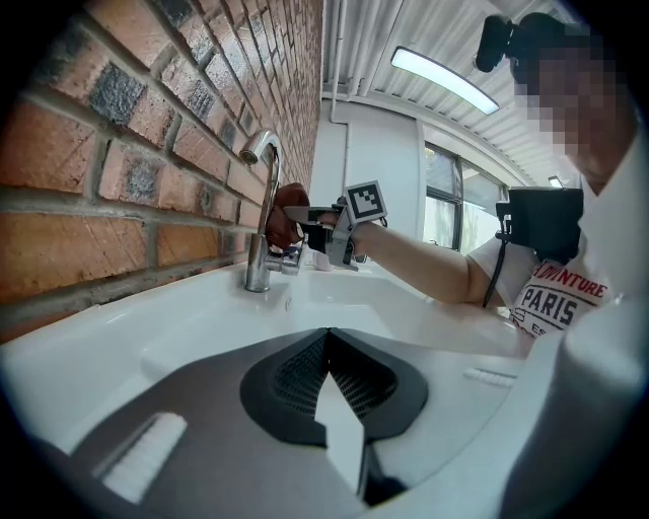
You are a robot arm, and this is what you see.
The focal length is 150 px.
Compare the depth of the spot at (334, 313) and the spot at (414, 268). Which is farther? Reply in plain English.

The spot at (334, 313) is the farther one.

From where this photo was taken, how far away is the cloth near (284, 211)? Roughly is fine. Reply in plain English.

Estimated at 11 inches.

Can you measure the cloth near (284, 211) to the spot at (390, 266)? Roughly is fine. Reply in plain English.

The distance is about 9 inches.

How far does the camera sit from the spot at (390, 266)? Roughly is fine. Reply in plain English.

Approximately 10 inches.

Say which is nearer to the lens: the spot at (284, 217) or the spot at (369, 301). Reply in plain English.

The spot at (284, 217) is in front.

